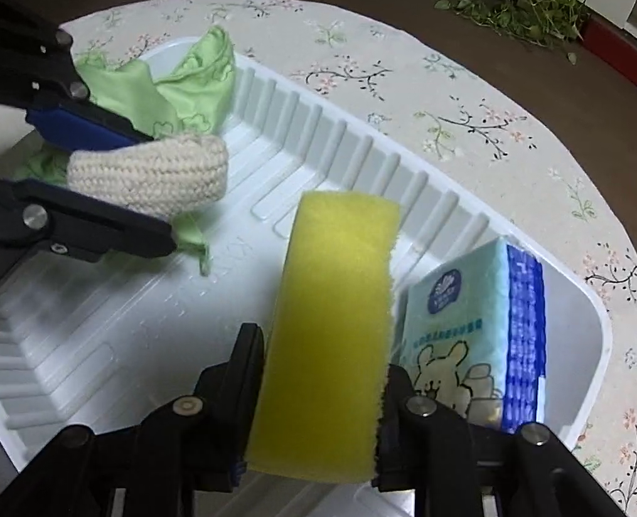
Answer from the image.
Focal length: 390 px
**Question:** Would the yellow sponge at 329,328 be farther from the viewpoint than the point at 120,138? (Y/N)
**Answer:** N

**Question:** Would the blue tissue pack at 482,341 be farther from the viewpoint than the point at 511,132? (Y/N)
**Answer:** N

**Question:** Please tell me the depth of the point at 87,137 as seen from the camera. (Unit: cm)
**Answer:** about 11.1cm

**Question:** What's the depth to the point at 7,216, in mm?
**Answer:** about 74mm

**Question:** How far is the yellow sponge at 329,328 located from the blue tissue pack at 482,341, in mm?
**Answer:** about 46mm

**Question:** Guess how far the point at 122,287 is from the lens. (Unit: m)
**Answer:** about 0.153m

